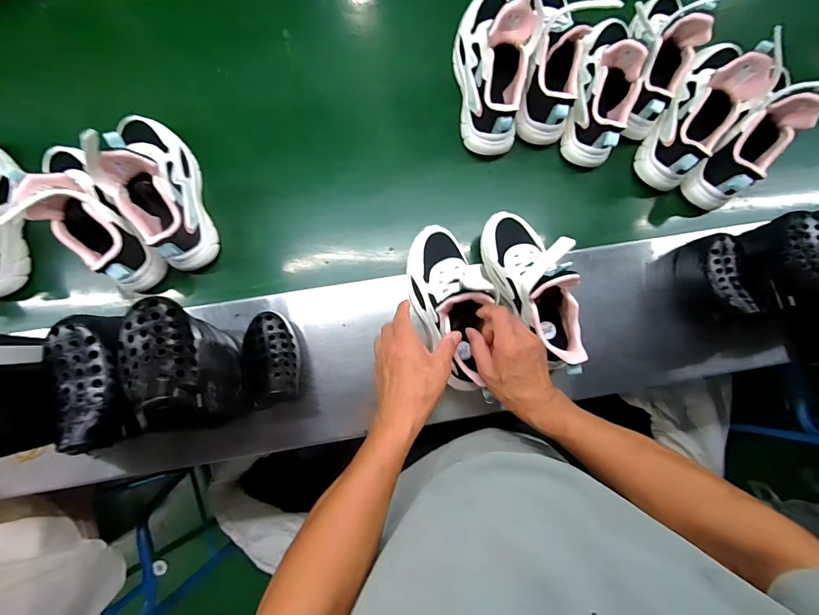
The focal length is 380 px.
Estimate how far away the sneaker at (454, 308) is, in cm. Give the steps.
Edges: (412, 245), (492, 402)
True size across the view: about 24.8 cm
Size in pixels = sqrt((492 - 412)^2 + (402 - 245)^2) = 176 px
Distance from the camera = focal length * true size / size in pixels = 380 * 24.8 / 176 = 53.5 cm
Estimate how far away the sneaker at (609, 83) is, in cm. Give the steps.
Edges: (623, 21), (587, 168)
True size across the view: about 23.6 cm
Size in pixels = sqrt((623 - 587)^2 + (168 - 21)^2) = 151 px
Distance from the camera = focal length * true size / size in pixels = 380 * 23.6 / 151 = 59.4 cm
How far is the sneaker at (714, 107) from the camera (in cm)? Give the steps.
Edges: (767, 40), (638, 178)
True size across the view: about 29.5 cm
Size in pixels = sqrt((767 - 638)^2 + (178 - 40)^2) = 189 px
Distance from the camera = focal length * true size / size in pixels = 380 * 29.5 / 189 = 59.3 cm
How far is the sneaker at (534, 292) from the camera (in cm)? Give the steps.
Edges: (492, 215), (579, 371)
True size across the view: about 24.3 cm
Size in pixels = sqrt((579 - 492)^2 + (371 - 215)^2) = 179 px
Distance from the camera = focal length * true size / size in pixels = 380 * 24.3 / 179 = 51.6 cm
